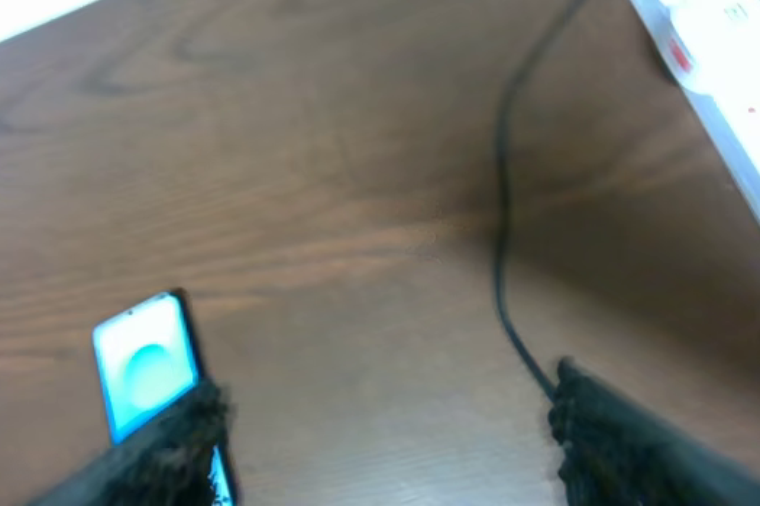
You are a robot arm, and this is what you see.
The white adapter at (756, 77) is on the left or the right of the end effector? Right.
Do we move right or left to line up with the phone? Left.
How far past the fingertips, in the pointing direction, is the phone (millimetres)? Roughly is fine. 196 mm.
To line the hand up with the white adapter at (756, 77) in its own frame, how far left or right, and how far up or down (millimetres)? 219 mm to the right / 47 mm up.
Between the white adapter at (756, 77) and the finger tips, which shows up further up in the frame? The white adapter at (756, 77).
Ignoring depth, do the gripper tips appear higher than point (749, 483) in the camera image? Yes.
